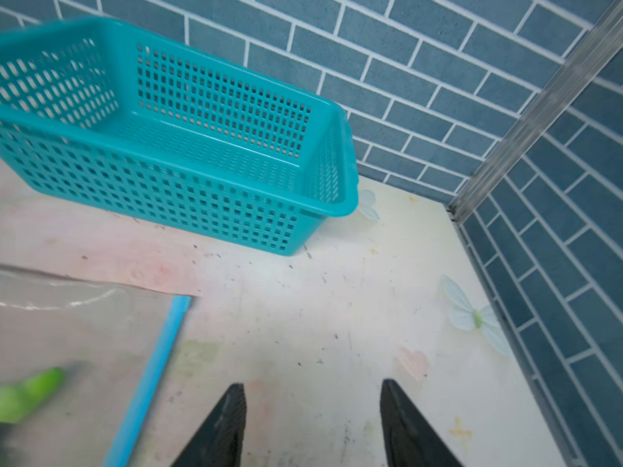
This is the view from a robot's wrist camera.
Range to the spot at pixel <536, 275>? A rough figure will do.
About 42 cm
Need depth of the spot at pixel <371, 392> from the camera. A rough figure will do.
About 24 cm
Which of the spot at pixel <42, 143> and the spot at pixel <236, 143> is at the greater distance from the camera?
The spot at pixel <236, 143>
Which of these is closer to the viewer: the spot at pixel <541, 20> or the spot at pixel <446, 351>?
The spot at pixel <446, 351>
